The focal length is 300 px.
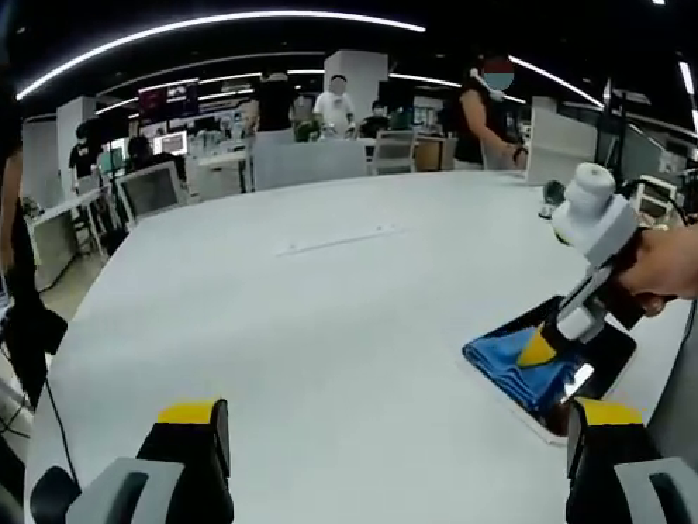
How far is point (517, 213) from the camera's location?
0.833 m

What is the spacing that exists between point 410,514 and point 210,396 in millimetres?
238

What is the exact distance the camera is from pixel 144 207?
158.0 centimetres

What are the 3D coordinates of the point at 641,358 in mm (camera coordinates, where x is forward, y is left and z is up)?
(244, -395, -128)

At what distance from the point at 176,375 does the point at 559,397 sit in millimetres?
445

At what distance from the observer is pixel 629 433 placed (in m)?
0.048

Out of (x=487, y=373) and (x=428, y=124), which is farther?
(x=428, y=124)

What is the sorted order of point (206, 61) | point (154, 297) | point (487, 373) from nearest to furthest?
point (487, 373) → point (154, 297) → point (206, 61)

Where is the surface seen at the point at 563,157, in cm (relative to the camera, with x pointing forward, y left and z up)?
(119.2, -108.7, 57.8)

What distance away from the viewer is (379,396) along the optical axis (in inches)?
10.92

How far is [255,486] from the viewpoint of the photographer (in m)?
0.192

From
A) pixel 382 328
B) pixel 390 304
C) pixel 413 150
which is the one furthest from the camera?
pixel 413 150

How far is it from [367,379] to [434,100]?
568.9 cm

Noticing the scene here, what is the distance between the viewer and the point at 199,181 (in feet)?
8.254

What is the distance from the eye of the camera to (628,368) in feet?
0.779

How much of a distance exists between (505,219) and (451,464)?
76.0cm

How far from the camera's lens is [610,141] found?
54.16 inches

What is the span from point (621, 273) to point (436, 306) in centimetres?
26.9

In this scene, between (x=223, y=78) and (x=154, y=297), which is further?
(x=223, y=78)

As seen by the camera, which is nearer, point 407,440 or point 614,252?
point 614,252

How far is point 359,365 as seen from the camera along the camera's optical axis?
0.321 metres

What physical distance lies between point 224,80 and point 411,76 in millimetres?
3253

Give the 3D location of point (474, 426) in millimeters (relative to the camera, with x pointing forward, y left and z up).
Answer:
(229, -113, -153)
